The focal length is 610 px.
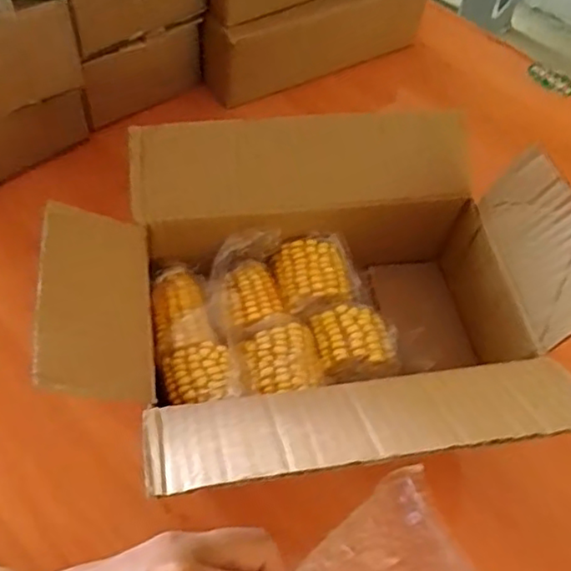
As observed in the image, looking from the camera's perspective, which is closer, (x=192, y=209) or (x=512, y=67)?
(x=192, y=209)

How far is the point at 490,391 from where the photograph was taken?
30.1 cm

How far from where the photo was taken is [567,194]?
13.05 inches

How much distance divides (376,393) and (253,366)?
0.248ft

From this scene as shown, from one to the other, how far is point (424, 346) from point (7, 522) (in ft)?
0.840

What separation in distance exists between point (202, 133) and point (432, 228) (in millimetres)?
163

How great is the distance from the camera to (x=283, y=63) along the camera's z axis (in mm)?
500

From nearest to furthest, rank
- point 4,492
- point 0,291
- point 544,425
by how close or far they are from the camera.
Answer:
point 544,425 < point 4,492 < point 0,291

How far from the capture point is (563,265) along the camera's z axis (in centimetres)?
32.8

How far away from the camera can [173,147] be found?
353mm

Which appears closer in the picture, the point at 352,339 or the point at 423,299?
the point at 352,339

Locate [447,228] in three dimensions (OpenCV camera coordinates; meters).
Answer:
(0.105, -0.038, 0.403)

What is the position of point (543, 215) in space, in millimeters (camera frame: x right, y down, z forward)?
(141, -39, 342)

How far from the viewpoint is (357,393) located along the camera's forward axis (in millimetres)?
301

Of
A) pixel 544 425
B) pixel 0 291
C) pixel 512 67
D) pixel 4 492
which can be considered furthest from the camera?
pixel 512 67

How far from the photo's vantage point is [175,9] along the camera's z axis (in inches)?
17.19

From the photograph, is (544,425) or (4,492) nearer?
(544,425)

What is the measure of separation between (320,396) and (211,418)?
0.053 meters

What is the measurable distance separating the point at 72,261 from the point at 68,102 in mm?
150

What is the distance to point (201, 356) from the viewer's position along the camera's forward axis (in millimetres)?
338

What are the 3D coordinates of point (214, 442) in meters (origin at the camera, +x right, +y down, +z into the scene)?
(-0.031, 0.068, 0.270)

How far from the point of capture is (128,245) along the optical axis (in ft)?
1.095

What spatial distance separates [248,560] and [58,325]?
140 mm
